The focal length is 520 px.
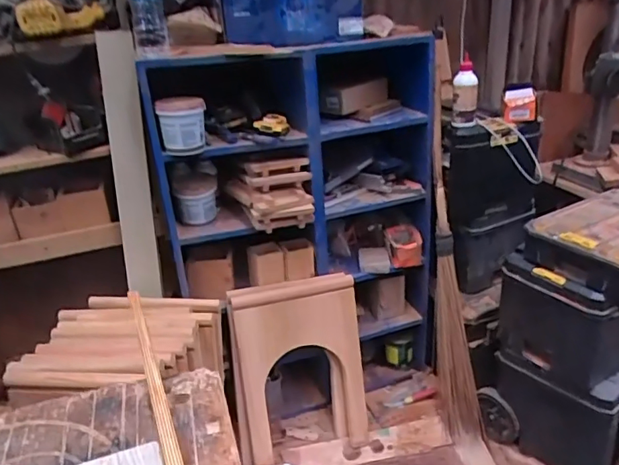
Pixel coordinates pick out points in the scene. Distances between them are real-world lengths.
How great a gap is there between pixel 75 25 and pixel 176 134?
406 millimetres

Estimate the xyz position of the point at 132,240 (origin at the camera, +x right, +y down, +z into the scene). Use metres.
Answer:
(-0.524, 0.025, 1.545)

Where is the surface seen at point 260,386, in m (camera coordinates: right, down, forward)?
(-0.148, 0.463, 1.567)

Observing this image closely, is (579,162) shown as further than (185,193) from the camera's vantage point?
Yes

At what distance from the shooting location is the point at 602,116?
5.581 feet

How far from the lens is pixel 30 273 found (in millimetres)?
1582

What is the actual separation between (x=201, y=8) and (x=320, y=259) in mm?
794

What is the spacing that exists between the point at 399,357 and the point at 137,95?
1246mm

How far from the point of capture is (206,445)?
2.042ft

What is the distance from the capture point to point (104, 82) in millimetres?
1383

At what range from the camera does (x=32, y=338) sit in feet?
5.935

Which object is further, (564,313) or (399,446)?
(399,446)

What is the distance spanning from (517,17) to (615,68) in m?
0.365

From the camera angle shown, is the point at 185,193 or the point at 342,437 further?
the point at 342,437

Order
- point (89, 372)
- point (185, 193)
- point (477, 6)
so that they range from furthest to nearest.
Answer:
point (477, 6) → point (185, 193) → point (89, 372)

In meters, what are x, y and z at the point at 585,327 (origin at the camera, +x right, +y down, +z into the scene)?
(0.694, 0.239, 1.309)

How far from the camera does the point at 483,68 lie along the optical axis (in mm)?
1747

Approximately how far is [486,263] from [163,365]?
1.069 metres

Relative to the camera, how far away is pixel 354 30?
4.618 feet

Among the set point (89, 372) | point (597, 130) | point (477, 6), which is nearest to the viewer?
point (89, 372)

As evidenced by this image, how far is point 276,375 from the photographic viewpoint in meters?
1.733

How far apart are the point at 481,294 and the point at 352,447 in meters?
0.643

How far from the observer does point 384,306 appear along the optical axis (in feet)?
5.803
